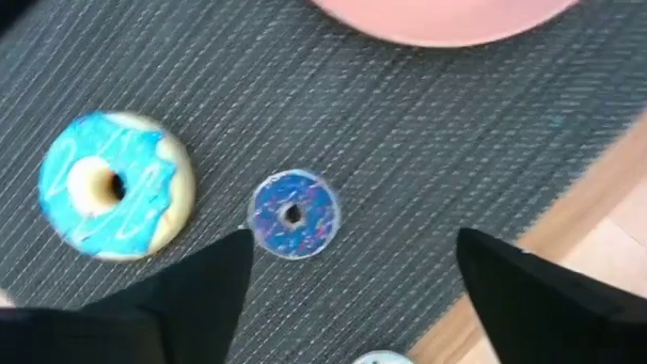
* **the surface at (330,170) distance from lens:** 0.199 metres.
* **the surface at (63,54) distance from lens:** 0.208 metres.
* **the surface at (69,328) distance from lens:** 0.041 metres.
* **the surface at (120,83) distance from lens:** 0.207 metres.
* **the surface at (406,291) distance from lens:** 0.199 metres.
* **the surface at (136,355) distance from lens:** 0.052 metres.
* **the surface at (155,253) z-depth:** 0.211 metres.
